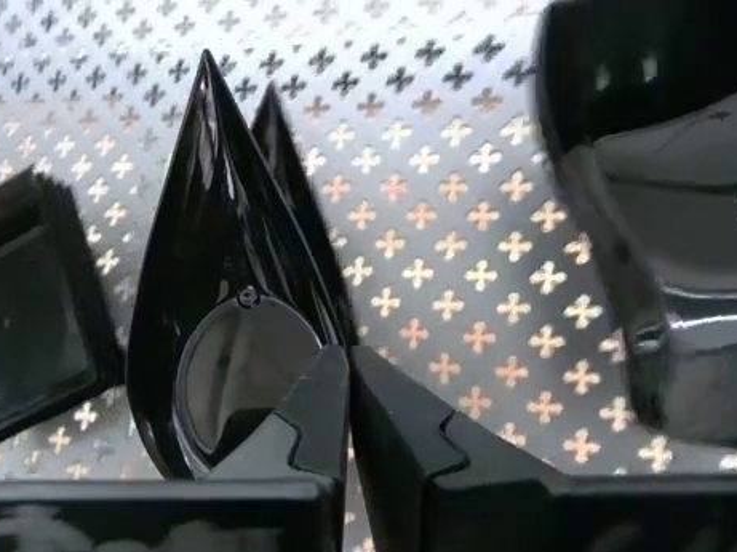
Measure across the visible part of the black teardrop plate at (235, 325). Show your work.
True size ≈ 4.6 cm
Edges: (146, 255), (333, 299)
Apparent size = √((333 - 146)² + (299 - 255)²) = 192 px
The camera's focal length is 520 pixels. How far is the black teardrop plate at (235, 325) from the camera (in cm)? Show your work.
Depth = focal length · true size / apparent size = 520 · 4.6 / 192 = 12.5 cm
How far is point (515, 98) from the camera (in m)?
0.140
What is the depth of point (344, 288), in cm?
13.3
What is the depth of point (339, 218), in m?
0.148
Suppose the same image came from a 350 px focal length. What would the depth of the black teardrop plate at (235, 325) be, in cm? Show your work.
Depth = focal length · true size / apparent size = 350 · 4.6 / 192 = 8.4 cm
